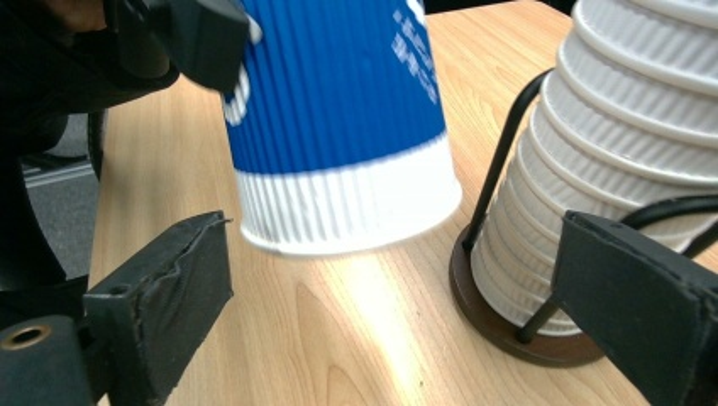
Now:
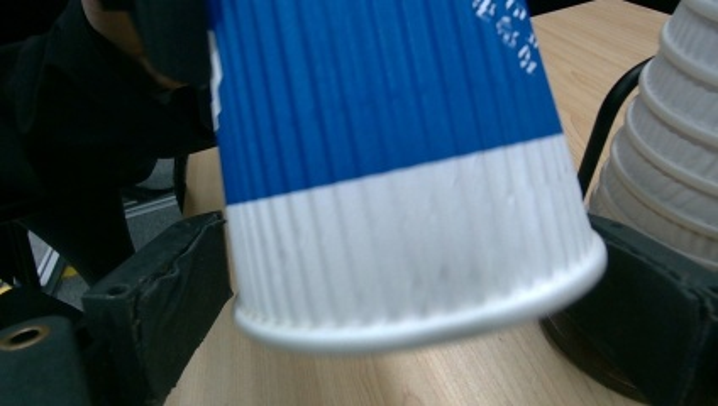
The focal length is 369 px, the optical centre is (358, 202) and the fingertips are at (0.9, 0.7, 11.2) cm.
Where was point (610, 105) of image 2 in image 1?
[519, 106]
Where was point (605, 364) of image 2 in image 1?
[503, 332]
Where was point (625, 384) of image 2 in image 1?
[518, 349]
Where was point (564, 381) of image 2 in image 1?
[469, 348]
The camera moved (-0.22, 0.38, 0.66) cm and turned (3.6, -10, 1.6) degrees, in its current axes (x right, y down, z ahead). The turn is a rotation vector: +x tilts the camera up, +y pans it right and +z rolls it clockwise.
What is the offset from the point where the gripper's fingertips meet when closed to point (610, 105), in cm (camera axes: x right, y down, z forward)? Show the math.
Same point in image 1: (519, 106)
Lens distortion: small, but the parallax is too slight for a reliable depth
Depth ~ 14.5 cm
Right of the camera = (x - centre x) * depth / focal length = (610 - 358) * 14.5 / 369 = 9.9 cm
Down from the camera = (y - centre y) * depth / focal length = (105 - 202) * 14.5 / 369 = -3.8 cm
From the fingertips = (right, down, depth) - fingertips = (9.9, -3.8, 14.5) - (0.9, 0.7, 11.2) = (9.0, -4.5, 3.3) cm
Would closing now pinch that exact spot? no
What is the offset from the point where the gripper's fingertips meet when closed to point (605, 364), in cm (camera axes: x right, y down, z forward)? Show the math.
Same point in image 1: (503, 332)
Lens distortion: small, but the parallax is too slight for a reliable depth
Depth ~ 17.5 cm
Right of the camera ~ 11.9 cm
Down from the camera ~ 7.8 cm
From the fingertips = (right, down, depth) - fingertips = (11.9, 7.8, 17.5) - (0.9, 0.7, 11.2) = (11.0, 7.1, 6.3) cm
Would closing now pinch that exact spot? no
